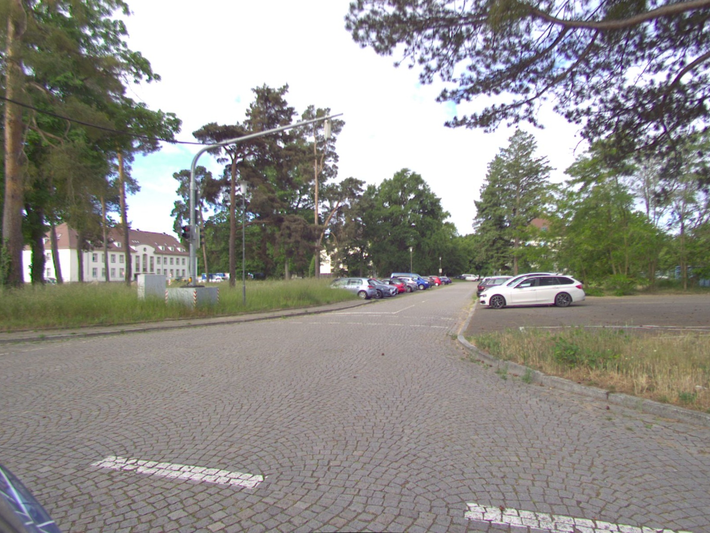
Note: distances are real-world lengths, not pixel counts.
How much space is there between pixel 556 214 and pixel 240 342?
24772 mm

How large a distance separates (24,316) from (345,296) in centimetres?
1671

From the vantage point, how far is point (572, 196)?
27.7 metres

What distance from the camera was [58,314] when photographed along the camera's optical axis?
14.2m

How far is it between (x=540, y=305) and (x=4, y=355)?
1879 centimetres

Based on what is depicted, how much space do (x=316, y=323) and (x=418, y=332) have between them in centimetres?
437

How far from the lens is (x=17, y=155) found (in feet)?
54.9

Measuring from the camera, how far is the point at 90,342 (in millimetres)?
11690

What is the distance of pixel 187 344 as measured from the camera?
35.0ft

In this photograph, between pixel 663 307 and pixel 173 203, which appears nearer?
pixel 663 307

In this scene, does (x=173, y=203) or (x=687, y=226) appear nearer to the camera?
(x=687, y=226)

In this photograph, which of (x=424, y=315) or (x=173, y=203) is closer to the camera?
(x=424, y=315)

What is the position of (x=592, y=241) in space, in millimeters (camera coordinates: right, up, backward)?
(13748, 1381, -25467)

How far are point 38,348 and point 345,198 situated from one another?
69.9 meters

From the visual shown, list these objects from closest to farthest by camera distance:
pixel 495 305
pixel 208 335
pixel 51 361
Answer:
pixel 51 361 → pixel 208 335 → pixel 495 305

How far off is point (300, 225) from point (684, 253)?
23096 millimetres

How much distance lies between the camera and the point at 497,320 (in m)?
15.8

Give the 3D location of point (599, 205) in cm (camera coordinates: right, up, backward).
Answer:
(1519, 366, -2729)

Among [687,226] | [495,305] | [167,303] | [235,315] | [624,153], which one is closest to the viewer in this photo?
[624,153]

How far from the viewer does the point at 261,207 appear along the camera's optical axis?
109 feet

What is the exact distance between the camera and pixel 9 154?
1658 cm

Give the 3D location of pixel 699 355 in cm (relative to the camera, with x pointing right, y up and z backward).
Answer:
(527, -132, -672)

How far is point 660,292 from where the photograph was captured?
26.7 metres
